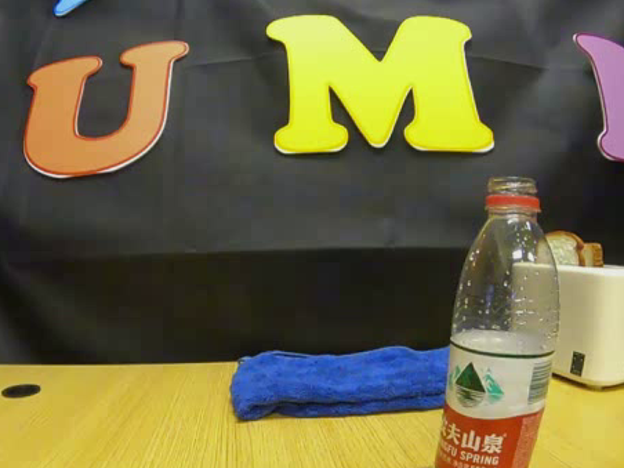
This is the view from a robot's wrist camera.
The depth of the white toaster at (602, 322) is 0.420 metres.
With pixel (170, 438) set to zero depth, pixel (245, 142) sits at 0.318 metres.
With pixel (164, 285) set to zero depth, pixel (156, 15) sits at 0.099 metres.
Of pixel (573, 86) and the folded blue towel at (343, 380), the one in front from the camera's view is the folded blue towel at (343, 380).
Of pixel (89, 367) and pixel (338, 425), the camera is farther from pixel (89, 367).
